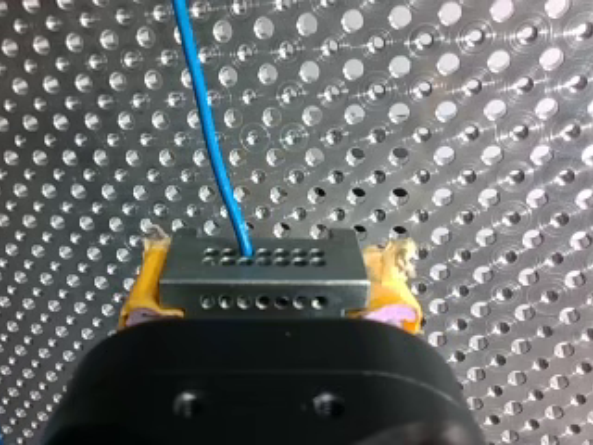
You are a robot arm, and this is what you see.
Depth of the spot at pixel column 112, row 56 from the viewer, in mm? 276 mm.
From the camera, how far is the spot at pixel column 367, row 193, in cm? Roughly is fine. 27 cm.
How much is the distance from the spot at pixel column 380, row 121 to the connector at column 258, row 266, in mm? 158 mm.
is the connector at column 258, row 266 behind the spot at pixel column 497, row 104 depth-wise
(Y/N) N.
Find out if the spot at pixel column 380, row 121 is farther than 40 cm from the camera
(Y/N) N.
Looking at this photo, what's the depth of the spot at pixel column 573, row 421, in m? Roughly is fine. 0.30 m.
